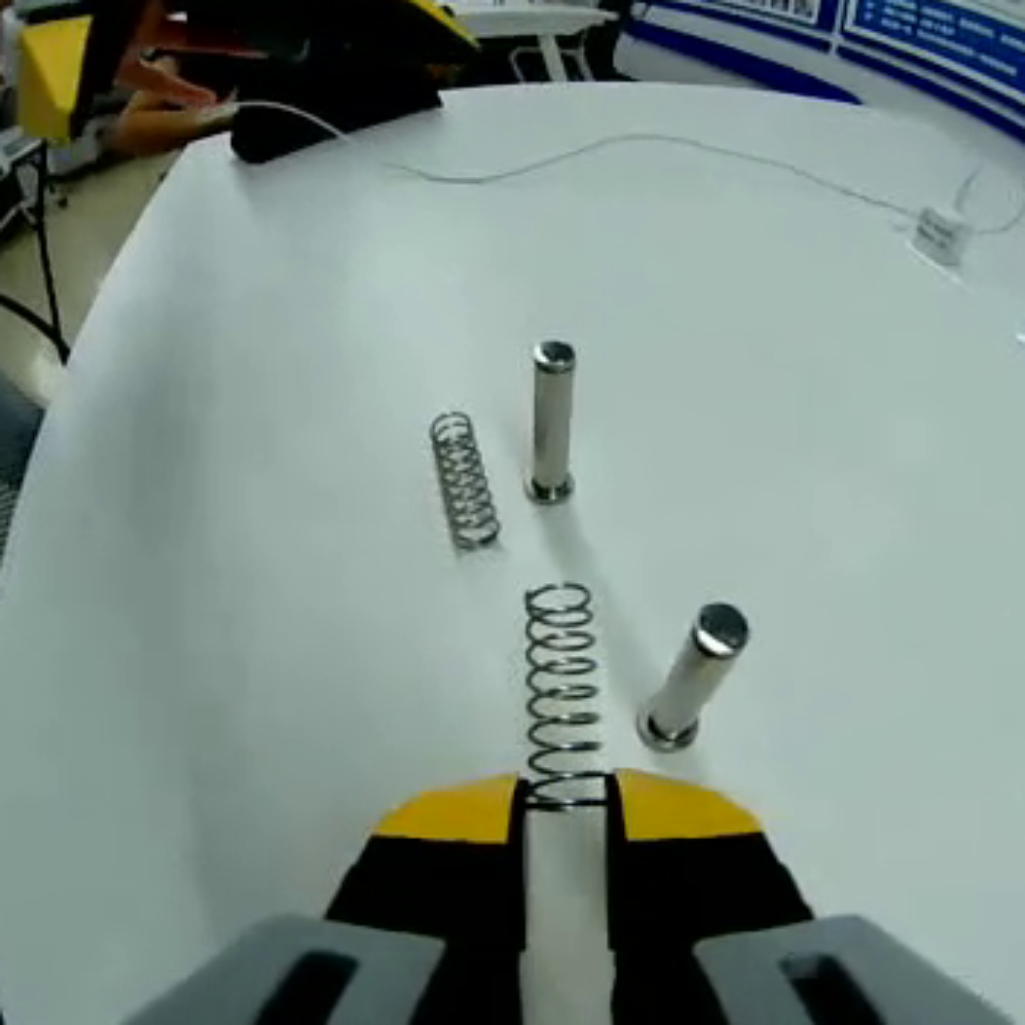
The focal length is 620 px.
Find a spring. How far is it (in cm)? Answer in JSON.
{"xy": [550, 734], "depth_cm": 15.6}
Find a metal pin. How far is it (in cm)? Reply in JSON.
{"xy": [550, 480], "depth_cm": 20.4}
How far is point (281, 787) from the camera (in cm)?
13.8
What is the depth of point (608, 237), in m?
0.350
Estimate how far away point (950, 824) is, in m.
0.136
